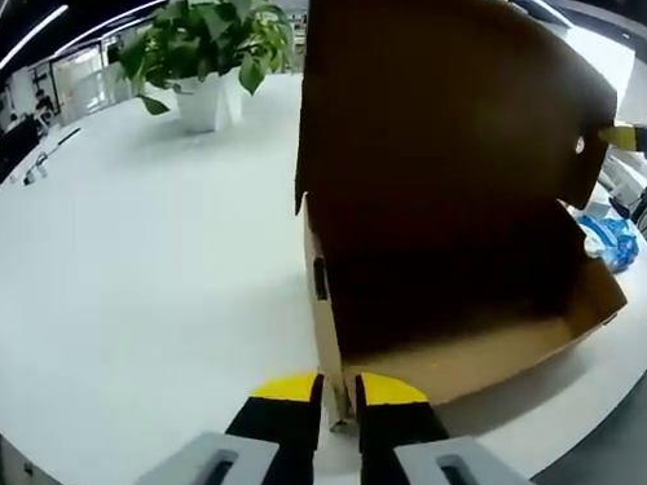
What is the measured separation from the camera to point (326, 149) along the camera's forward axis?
0.615ft

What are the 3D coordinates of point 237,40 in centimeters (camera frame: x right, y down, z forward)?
(-15.6, -35.2, 36.3)

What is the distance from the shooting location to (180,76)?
0.363 metres

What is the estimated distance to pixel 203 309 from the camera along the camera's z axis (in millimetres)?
228

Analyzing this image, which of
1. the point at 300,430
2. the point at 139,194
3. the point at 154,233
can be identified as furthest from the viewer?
the point at 139,194

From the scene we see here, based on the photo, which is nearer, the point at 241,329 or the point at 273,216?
the point at 241,329

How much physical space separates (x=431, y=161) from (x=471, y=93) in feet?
0.223

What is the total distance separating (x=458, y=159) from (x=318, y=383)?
203 mm

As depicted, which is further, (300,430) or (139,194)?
(139,194)

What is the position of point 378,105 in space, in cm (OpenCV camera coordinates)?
(3.7, -9.7, 17.2)

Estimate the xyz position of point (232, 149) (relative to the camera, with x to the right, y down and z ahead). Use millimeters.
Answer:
(-160, -162, 437)

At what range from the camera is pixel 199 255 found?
0.272 meters

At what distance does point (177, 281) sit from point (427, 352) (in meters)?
0.244

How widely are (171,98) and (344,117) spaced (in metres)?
0.831

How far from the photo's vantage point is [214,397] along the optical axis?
174 millimetres

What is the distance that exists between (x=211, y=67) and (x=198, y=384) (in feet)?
1.553

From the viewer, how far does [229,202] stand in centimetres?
33.5

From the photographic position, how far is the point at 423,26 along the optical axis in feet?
0.441

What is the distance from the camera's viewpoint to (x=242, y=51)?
388mm

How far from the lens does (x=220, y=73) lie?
1.310 feet

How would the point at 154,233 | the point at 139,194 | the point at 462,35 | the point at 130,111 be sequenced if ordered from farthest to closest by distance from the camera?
1. the point at 130,111
2. the point at 139,194
3. the point at 154,233
4. the point at 462,35

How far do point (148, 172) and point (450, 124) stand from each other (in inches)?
17.95

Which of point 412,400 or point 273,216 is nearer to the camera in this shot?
point 412,400
